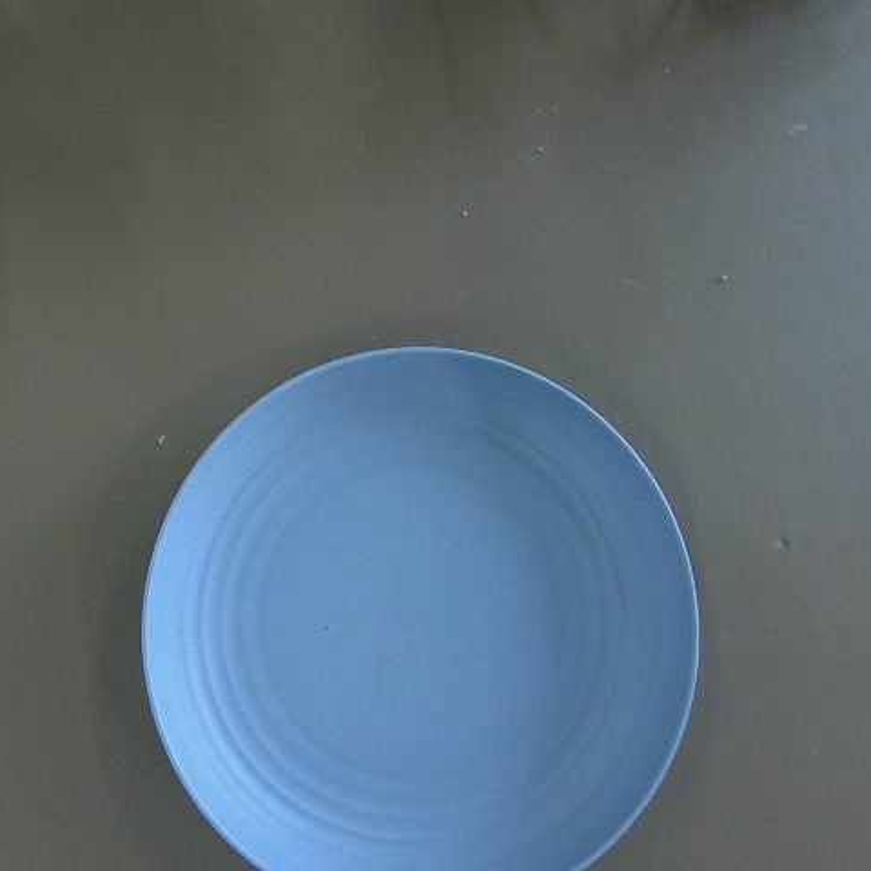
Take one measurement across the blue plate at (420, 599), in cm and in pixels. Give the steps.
Real size ≈ 22.6 cm
Edges: (146, 609), (695, 609)
Apparent size = 695 - 146 = 549 px
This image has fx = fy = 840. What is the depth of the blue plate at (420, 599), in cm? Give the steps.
Depth = focal length · real size / apparent size = 840 · 22.6 / 549 = 34.6 cm
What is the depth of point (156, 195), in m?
0.371
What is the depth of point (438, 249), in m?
0.379
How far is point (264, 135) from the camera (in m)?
0.378
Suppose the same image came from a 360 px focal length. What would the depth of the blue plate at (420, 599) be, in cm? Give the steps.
Depth = focal length · real size / apparent size = 360 · 22.6 / 549 = 14.8 cm
